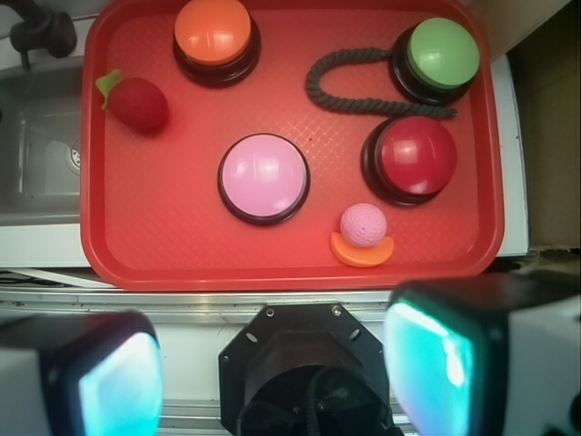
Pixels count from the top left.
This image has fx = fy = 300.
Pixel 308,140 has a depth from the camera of 11.4 in.
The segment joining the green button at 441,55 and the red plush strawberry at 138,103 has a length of 11.0 in.
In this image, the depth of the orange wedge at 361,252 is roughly 10.7 in.
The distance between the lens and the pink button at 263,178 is 10.0 in.
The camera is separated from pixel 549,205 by 10.8 in.
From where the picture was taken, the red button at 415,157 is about 10.0 in away.
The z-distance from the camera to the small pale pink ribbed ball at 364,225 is 9.9 in.
